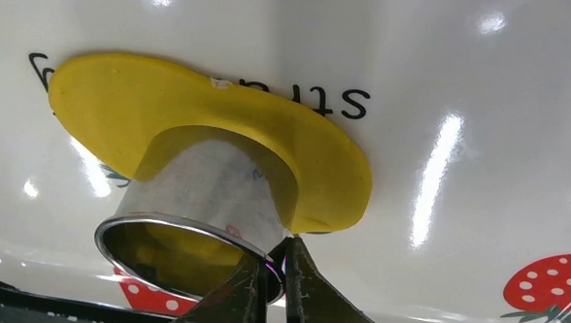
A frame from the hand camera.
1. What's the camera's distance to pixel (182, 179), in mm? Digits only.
120
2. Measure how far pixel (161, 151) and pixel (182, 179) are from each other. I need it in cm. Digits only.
1.8
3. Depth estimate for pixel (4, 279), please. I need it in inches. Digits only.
11.8
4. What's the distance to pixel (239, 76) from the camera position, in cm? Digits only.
12.4
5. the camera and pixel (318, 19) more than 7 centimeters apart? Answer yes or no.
Yes.
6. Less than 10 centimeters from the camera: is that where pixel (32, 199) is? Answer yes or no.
No.
